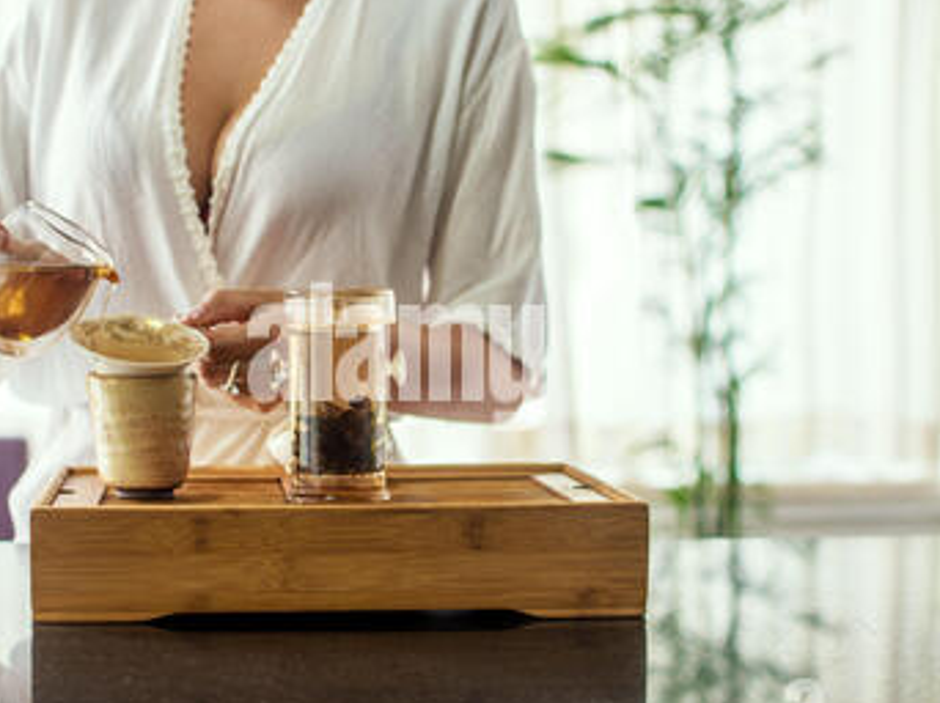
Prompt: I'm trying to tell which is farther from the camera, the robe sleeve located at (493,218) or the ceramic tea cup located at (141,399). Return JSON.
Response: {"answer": "robe sleeve"}

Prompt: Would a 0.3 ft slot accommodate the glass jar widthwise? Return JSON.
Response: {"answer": true}

